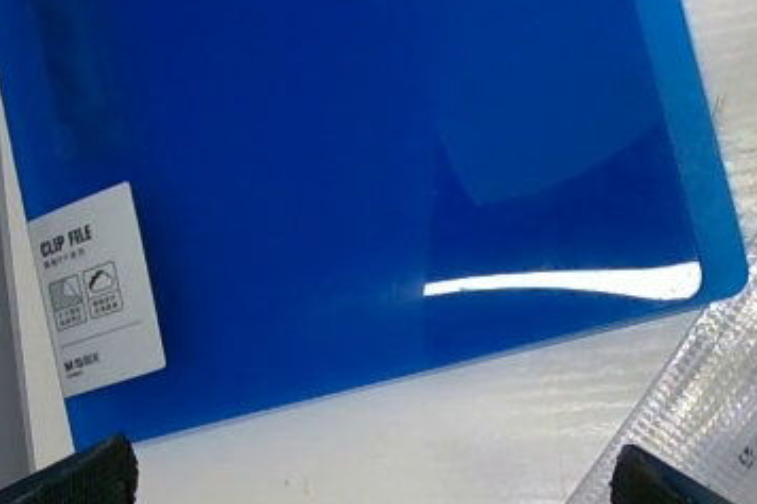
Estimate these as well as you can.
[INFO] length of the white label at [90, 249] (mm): 70
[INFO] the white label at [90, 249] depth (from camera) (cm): 31.2
